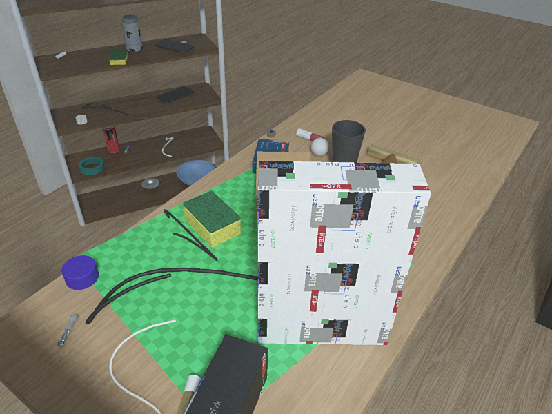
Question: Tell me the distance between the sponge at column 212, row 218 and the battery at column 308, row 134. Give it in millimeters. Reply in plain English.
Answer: Close to 378 mm.

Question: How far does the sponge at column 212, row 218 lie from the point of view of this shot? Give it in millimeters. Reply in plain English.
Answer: Depth: 851 mm.

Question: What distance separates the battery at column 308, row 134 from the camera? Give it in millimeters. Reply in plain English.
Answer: I'd say 1123 mm.

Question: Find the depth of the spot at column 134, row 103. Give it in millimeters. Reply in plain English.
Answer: 2109 mm from the camera.

